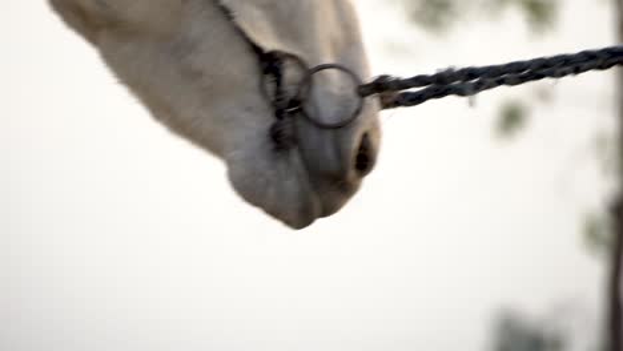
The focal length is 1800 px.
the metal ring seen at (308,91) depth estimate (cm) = 197
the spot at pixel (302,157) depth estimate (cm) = 198
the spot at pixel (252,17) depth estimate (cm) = 200
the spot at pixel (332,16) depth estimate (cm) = 203
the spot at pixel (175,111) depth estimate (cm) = 211
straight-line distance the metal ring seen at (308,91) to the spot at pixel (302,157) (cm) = 7
